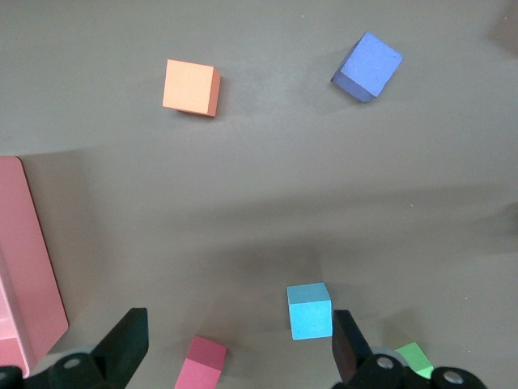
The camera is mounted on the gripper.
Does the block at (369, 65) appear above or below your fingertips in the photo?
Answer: above
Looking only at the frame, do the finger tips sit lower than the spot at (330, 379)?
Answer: no
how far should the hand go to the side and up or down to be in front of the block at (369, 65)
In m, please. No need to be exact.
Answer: 0.15 right; 0.21 up
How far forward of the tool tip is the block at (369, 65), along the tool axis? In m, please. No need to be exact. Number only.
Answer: 0.25
